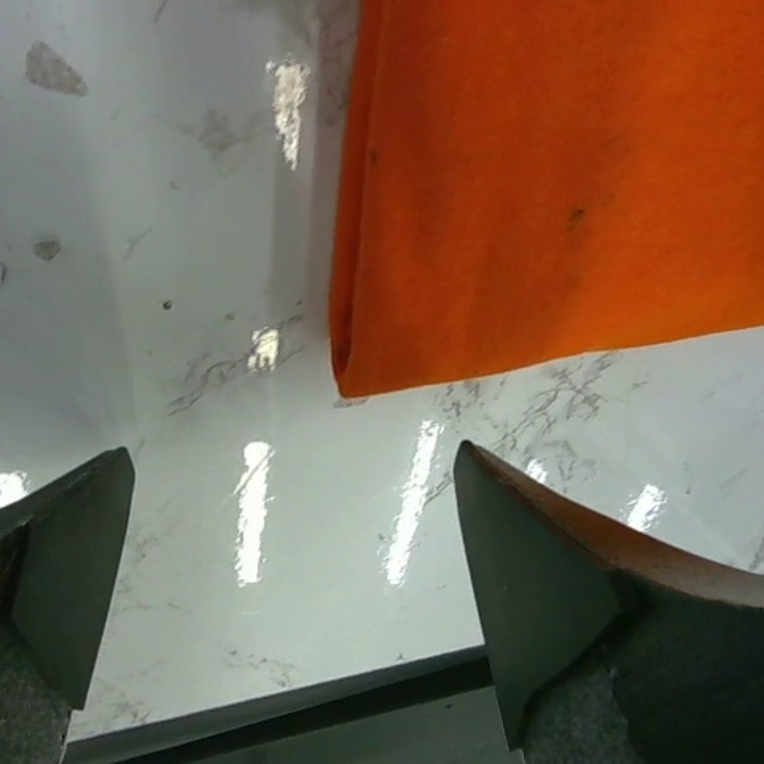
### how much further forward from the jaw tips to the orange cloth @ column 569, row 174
~3.7 centimeters

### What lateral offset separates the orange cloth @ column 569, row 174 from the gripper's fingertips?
5.9 centimeters to the right

